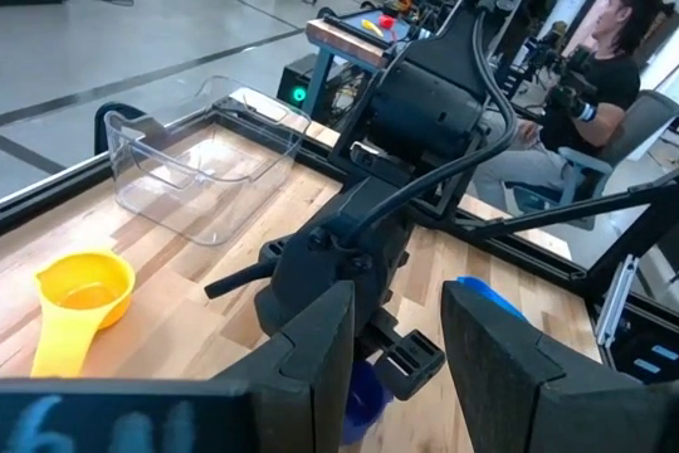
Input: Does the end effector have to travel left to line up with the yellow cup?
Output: yes
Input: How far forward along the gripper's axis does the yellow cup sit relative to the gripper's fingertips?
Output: 24.3 centimetres
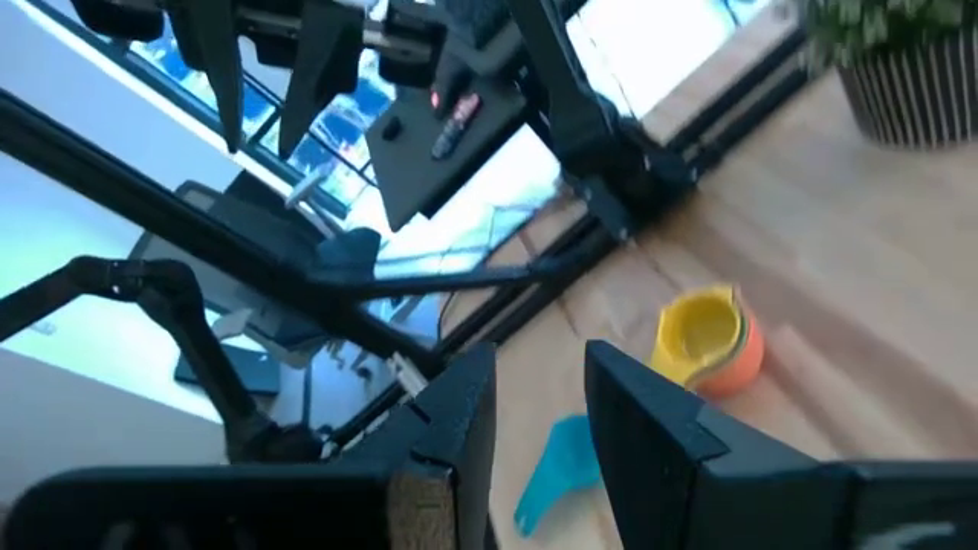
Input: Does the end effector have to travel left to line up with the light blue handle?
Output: no
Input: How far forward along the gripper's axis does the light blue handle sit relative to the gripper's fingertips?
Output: 28.4 centimetres
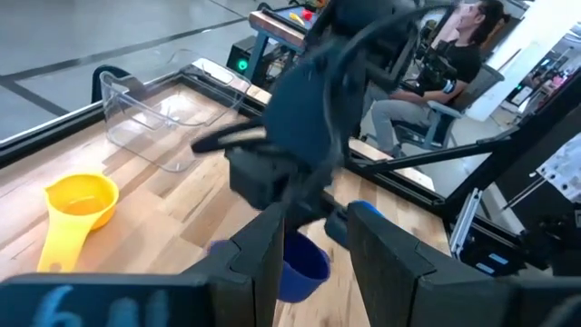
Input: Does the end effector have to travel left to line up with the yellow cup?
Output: yes
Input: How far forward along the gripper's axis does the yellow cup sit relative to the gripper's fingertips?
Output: 24.3 centimetres
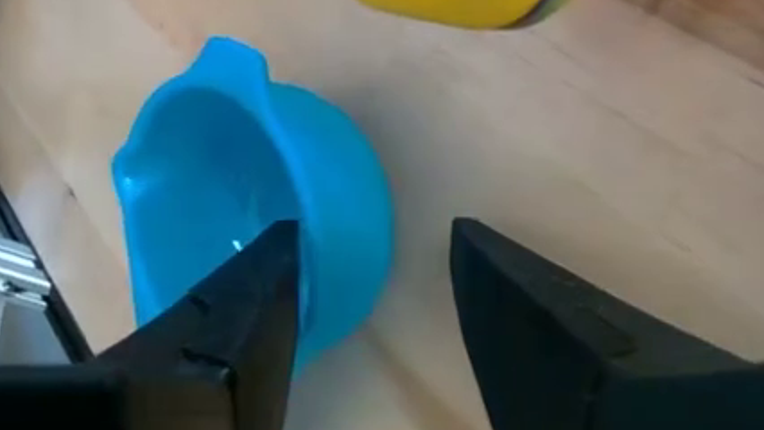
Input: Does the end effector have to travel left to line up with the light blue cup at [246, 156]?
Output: yes
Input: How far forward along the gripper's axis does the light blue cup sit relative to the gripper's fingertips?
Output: 3.0 centimetres
